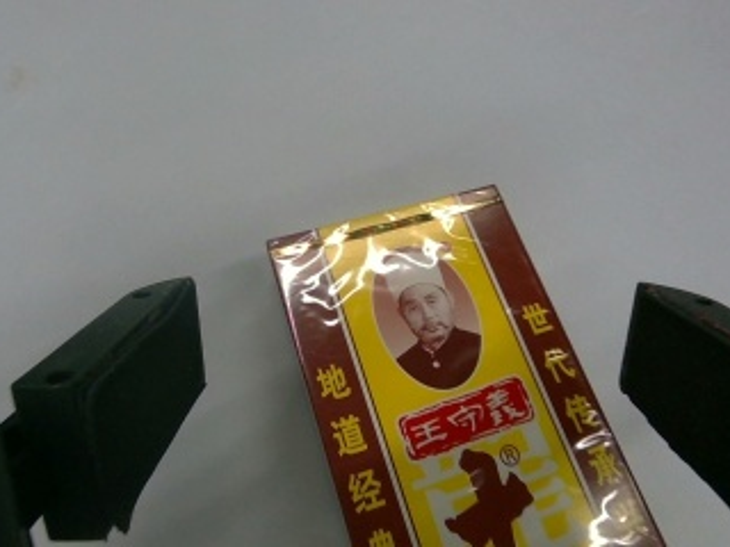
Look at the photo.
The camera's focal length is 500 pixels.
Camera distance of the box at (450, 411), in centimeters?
10.1
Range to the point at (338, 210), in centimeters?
14.3
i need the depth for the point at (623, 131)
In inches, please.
6.5
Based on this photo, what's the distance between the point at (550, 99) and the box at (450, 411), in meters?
0.118
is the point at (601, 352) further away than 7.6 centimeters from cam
yes
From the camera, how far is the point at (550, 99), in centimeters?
16.6
